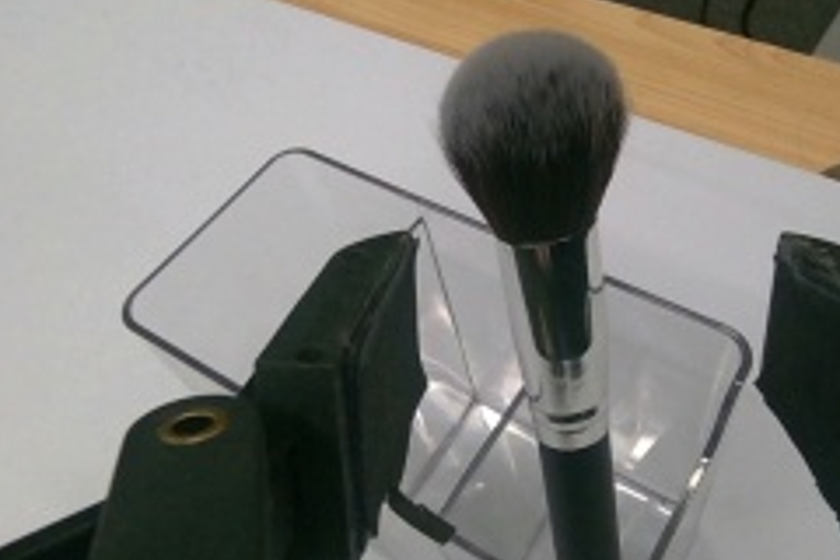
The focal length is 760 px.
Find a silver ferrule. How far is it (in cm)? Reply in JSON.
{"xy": [547, 271], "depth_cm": 14.5}
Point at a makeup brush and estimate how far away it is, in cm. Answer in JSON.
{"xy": [533, 113], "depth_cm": 12.8}
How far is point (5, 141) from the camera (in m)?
0.363
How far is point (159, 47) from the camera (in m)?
0.399
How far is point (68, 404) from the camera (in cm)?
27.5
